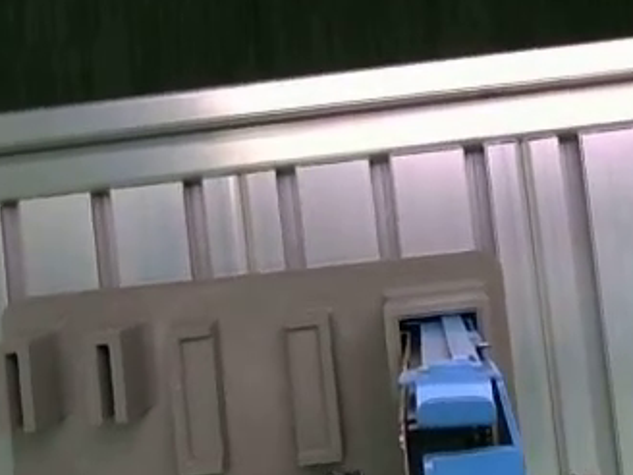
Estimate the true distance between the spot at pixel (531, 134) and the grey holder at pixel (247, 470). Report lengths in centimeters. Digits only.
17.9
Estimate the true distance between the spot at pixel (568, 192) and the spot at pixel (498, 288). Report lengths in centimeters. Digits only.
5.0
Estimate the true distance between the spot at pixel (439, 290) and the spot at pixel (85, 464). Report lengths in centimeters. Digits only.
16.1
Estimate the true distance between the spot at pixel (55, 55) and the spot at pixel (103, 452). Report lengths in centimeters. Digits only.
98.3
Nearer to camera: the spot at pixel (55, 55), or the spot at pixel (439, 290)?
spot at pixel (439, 290)
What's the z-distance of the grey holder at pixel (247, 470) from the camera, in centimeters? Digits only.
32.2
